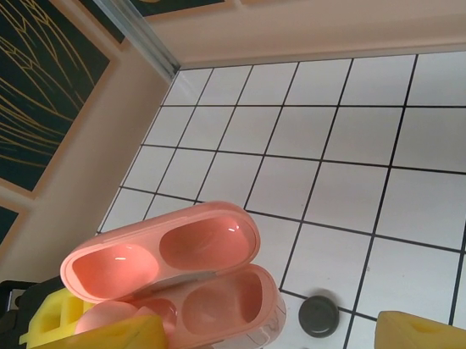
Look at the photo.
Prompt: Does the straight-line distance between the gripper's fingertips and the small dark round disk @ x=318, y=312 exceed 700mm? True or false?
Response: False

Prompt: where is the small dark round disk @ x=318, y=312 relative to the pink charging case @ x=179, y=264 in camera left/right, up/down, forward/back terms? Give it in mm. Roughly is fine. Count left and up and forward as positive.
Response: -95, -107, +287

